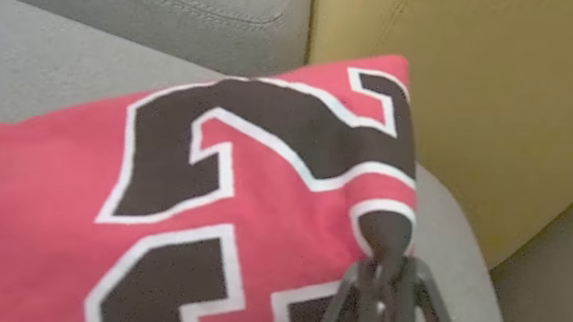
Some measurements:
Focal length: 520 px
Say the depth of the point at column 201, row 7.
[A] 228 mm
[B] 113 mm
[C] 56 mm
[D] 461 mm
[D] 461 mm
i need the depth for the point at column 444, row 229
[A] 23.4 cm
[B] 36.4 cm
[B] 36.4 cm
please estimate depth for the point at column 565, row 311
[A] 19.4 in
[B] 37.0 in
[A] 19.4 in
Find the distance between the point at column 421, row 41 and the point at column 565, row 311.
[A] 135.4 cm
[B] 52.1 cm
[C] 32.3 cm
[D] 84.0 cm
[C] 32.3 cm
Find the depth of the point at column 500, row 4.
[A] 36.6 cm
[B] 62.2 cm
[A] 36.6 cm
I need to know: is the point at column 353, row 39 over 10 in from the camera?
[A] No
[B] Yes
[B] Yes
